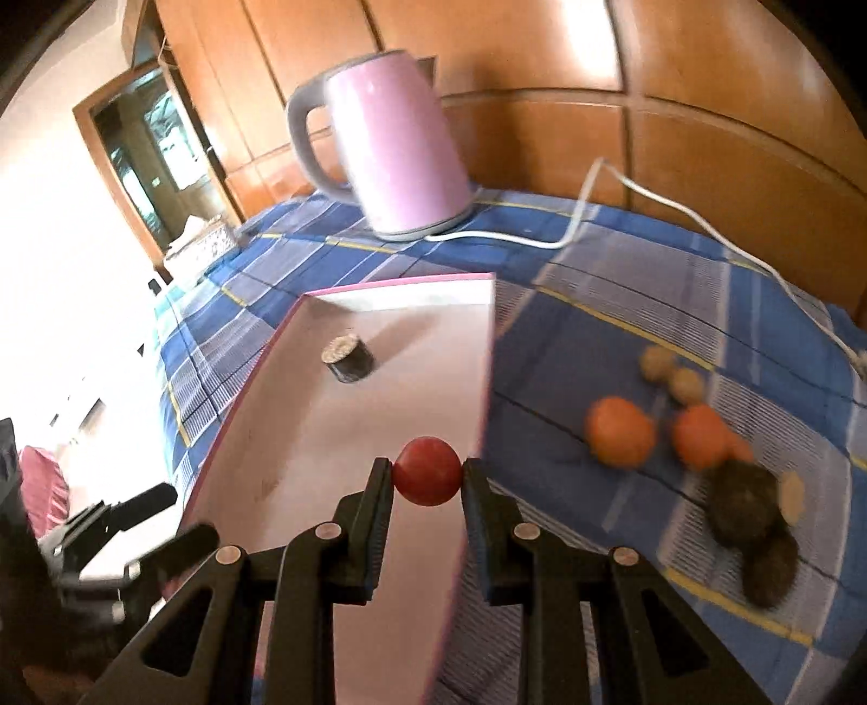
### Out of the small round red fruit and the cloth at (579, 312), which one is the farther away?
The cloth.

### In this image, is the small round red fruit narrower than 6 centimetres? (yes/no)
Yes.

